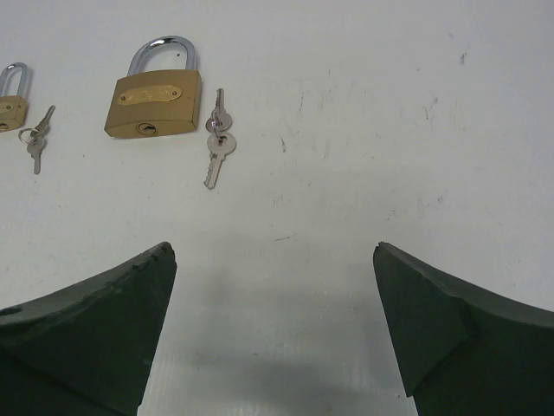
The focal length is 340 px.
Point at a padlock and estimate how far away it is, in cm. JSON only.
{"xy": [154, 103], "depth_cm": 24.1}
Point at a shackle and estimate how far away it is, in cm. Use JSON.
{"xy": [160, 42], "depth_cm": 29.5}
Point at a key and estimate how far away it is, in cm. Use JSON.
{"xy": [222, 146], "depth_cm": 23.6}
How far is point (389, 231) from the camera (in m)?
0.196
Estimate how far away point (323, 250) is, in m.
0.196
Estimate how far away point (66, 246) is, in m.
0.217
